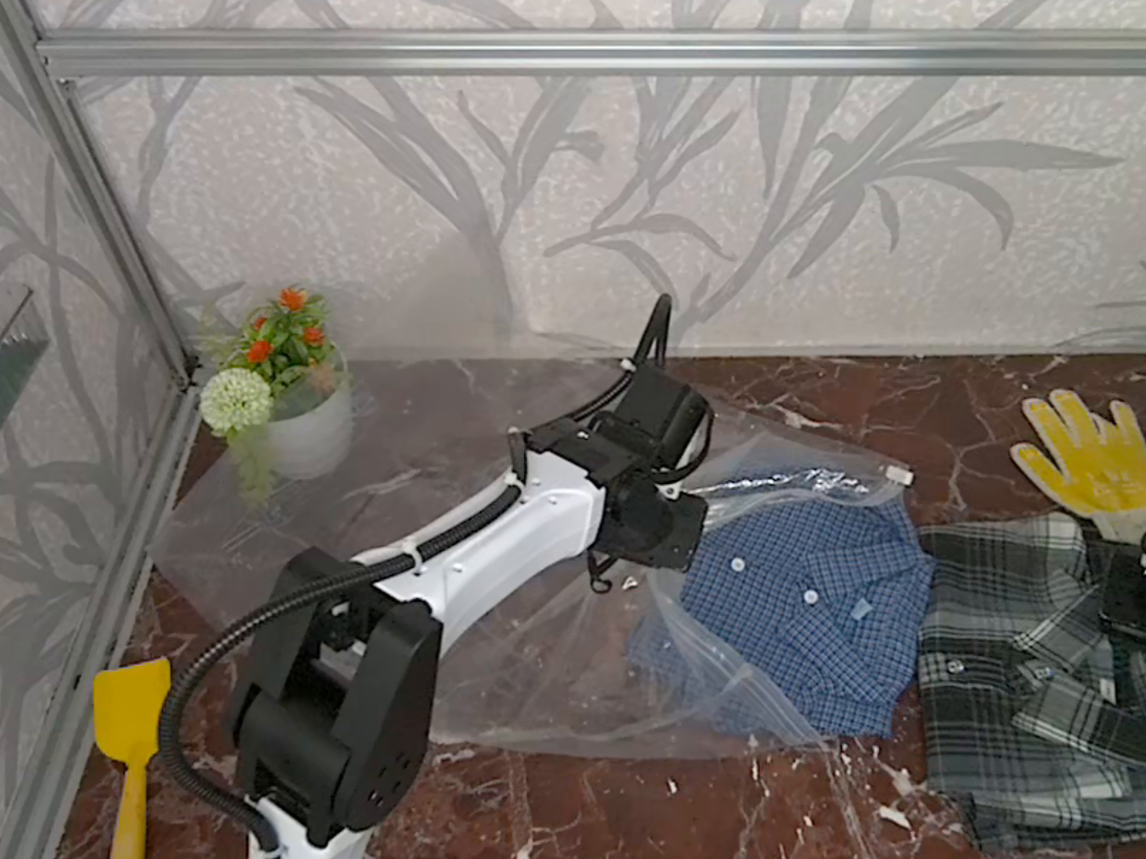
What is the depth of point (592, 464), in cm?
68.8
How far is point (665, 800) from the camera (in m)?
0.901
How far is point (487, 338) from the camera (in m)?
1.243
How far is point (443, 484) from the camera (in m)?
1.116
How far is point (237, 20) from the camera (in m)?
0.953
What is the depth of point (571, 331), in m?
1.234
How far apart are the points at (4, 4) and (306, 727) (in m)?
0.738
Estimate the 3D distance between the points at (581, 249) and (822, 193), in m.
0.268
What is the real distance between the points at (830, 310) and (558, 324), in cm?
32.0
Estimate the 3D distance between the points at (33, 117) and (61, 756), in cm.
59.2
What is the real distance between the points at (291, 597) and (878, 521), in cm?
66.7
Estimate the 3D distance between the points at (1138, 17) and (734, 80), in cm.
37.2
